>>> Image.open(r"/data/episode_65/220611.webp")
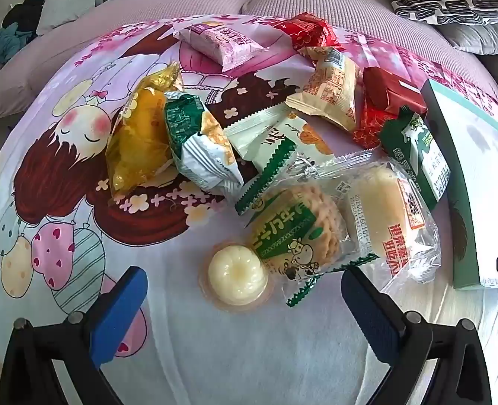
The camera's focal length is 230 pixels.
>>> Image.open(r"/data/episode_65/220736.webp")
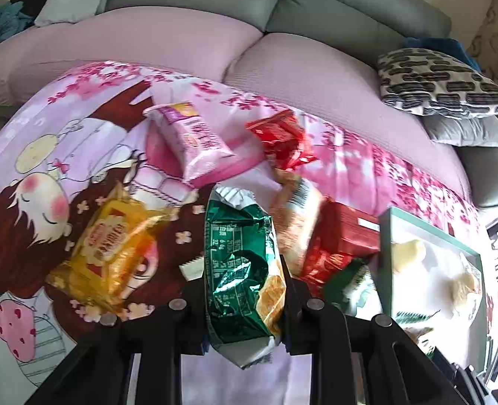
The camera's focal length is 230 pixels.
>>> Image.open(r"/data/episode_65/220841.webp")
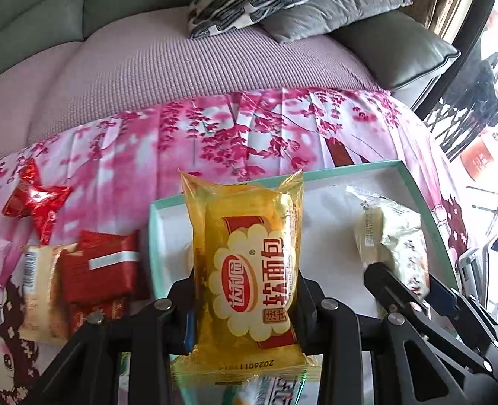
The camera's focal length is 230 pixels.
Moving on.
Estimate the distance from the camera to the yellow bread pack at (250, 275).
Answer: Around 7.7 centimetres.
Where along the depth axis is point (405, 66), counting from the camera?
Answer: Close to 35.9 centimetres.
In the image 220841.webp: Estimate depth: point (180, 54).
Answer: About 32.1 centimetres.
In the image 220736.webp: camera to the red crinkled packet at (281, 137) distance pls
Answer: It's roughly 24.0 centimetres from the lens.
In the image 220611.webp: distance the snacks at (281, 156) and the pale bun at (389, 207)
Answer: About 6.5 centimetres.
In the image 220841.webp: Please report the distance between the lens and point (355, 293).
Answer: Close to 18.6 centimetres.
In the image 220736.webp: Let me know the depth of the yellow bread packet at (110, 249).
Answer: 13.0 centimetres, roughly.
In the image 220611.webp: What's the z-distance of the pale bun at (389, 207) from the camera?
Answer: Its depth is about 9.9 centimetres.
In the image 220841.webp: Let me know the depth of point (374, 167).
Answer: It's 23.3 centimetres away.
